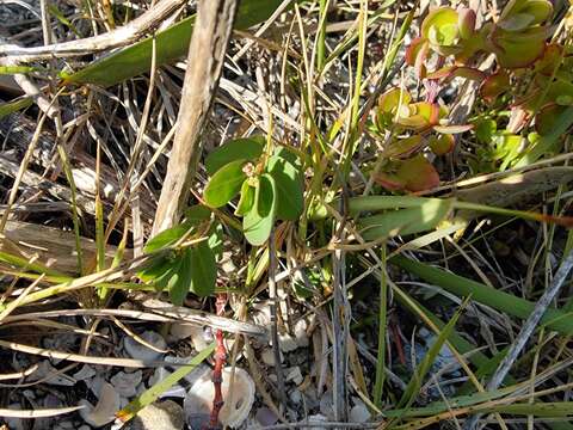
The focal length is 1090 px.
Would you mind estimating how wide the white shell fragment @ <143, 349> is?
A) 0.9 cm
B) 2.0 cm
A
Estimate the physical length of the white shell fragment @ <143, 349> from the picture. (Unit: cm)
1.3 cm
How wide must the gripper open to fit around the green plant @ <256, 184>?
A) 6.6 cm
B) 3.1 cm
B
